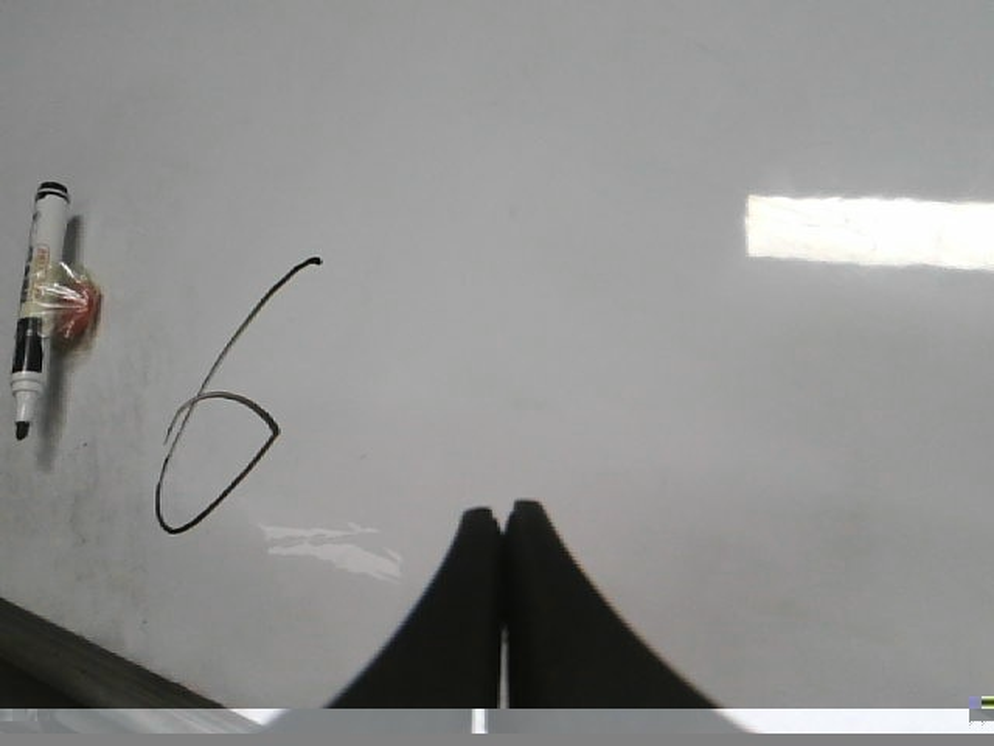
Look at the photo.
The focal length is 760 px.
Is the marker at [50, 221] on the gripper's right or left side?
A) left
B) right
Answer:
A
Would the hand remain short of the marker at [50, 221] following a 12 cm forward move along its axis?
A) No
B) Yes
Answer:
B
